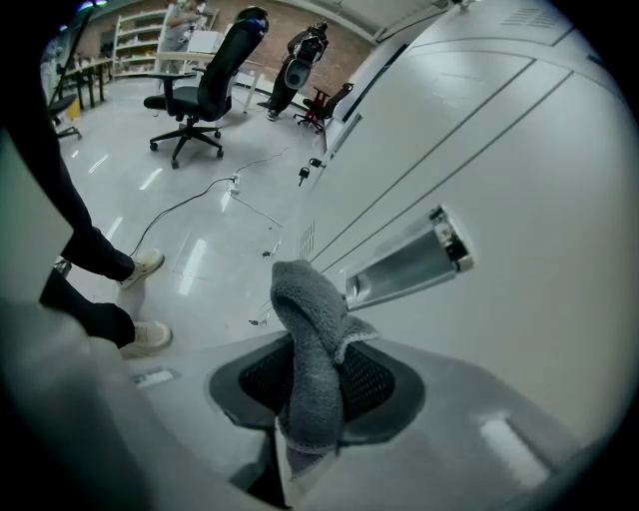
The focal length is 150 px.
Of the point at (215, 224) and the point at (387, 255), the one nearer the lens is the point at (387, 255).
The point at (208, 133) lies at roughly 100.3 centimetres from the camera.
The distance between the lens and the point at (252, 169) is 109.2 centimetres.
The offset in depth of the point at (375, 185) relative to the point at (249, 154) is -103.5 centimetres.
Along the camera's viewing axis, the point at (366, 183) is 14.2 centimetres out.
